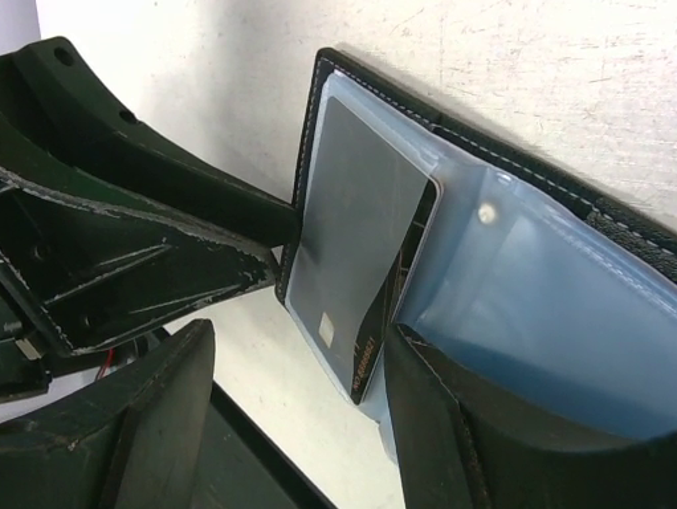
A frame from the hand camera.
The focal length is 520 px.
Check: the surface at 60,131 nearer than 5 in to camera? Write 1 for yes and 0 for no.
0
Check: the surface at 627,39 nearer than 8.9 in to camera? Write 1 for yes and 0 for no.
1
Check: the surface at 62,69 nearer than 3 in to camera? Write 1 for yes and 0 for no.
0
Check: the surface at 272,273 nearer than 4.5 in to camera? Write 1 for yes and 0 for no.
0
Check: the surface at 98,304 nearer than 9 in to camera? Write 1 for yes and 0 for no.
1
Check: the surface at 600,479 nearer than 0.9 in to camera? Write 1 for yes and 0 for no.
0
